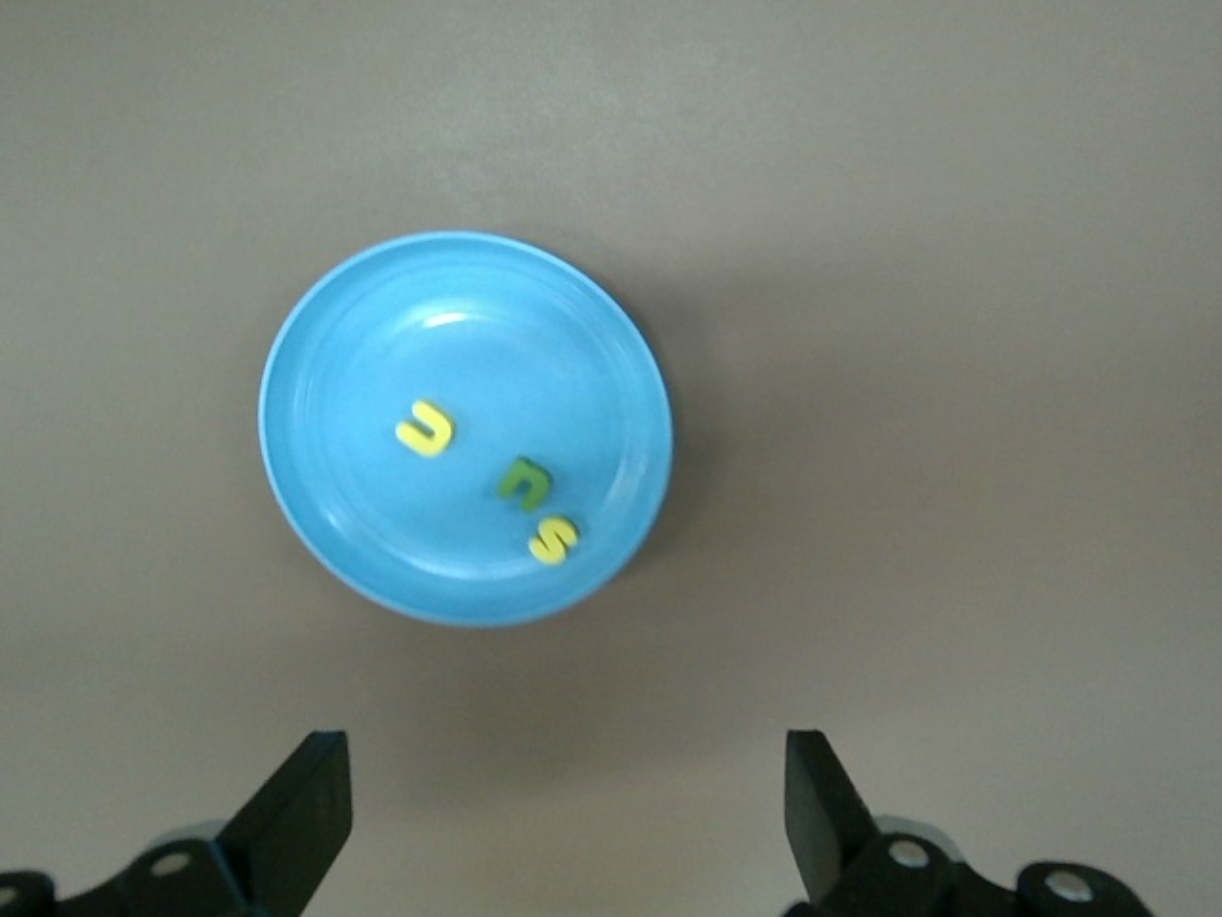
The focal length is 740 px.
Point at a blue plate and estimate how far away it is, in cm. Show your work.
Location: (464, 411)
Opposite edges: (318, 282), (611, 575)
Size in the image = √((611 - 318)² + (575 - 282)²) = 414 px
Actual size ≈ 19.8 cm
Depth = focal length · actual size / size in the image = 740 · 19.8 / 414 = 35.4 cm
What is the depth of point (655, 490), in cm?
36.8
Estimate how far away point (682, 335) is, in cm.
36.7
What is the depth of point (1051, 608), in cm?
42.8
